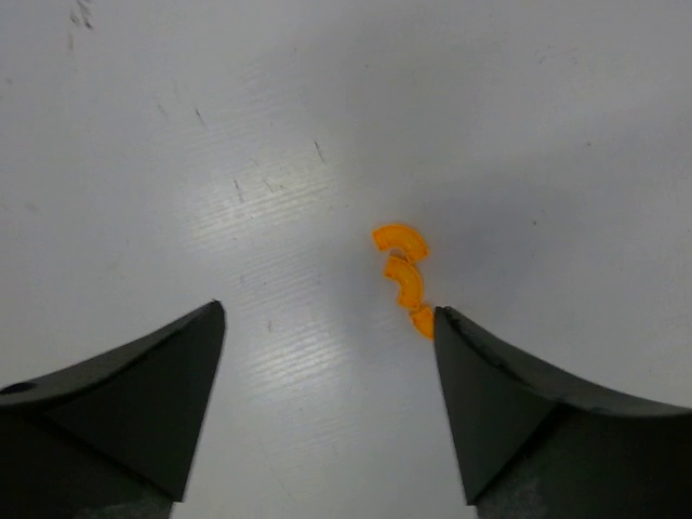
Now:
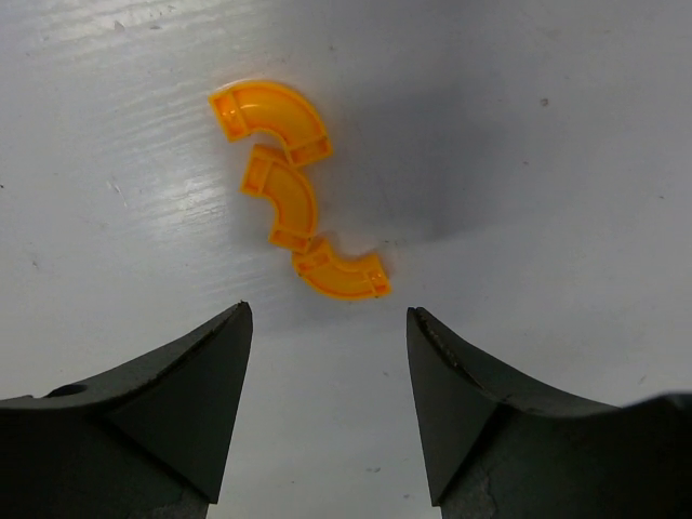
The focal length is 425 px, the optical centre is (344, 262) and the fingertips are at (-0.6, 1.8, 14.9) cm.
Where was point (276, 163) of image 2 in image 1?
[401, 262]
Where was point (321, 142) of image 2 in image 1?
[423, 250]
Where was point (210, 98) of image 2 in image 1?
[371, 232]
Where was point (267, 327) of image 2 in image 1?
[389, 361]
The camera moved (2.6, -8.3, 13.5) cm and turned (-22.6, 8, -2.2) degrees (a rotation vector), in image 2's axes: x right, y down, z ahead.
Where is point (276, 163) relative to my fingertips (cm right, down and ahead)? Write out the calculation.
Match in image 1: (401, 262)
Lens distortion: small
Without the rotation = (401, 262) rotated by (22.6, -8, 2.2) degrees = (346, 87)
Parallax in y = 87 − 163 = -76 px
Pixels from centre = 87 − 262 = -175 px
Depth = (focal length × move down − pixels from centre × move ahead) ÷ parallax = (425 × (-8.3) − (-175) × 13.5) ÷ (-76) = (-3527.5 − (-2362.5)) ÷ (-76) = -1165 ÷ (-76) = 15.3 cm
Right of the camera = (x − centre x) × depth ÷ focal length = (276 − 344) × 15.3 ÷ 425 = -2.4 cm
Down from the camera = (y − centre y) × depth ÷ focal length = (163 − 262) × 15.3 ÷ 425 = -3.6 cm
Offset = (right, down, depth) − fingertips = (-2.4, -3.6, 15.3) − (-0.6, 1.8, 14.9) = (-1.8, -5.4, 0.4) cm
Would closing now pinch that exact spot? no
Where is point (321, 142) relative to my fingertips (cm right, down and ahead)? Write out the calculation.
Match in image 1: (423, 250)
Lens distortion: small
Without the rotation = (423, 250) rotated by (22.6, -8, 2.2) degrees = (370, 75)
Parallax in y = 75 − 142 = -67 px
Pixels from centre = 75 − 262 = -187 px
Depth = (focal length × move down − pixels from centre × move ahead) ÷ parallax = (425 × (-8.3) − (-187) × 13.5) ÷ (-67) = (-3527.5 − (-2524.5)) ÷ (-67) = -1003 ÷ (-67) = 15.0 cm
Right of the camera = (x − centre x) × depth ÷ focal length = (321 − 344) × 15.0 ÷ 425 = -0.8 cm
Down from the camera = (y − centre y) × depth ÷ focal length = (142 − 262) × 15.0 ÷ 425 = -4.2 cm
Offset = (right, down, depth) − fingertips = (-0.8, -4.2, 15.0) − (-0.6, 1.8, 14.9) = (-0.2, -6.0, 0.1) cm
Would closing now pinch that exact spot? no
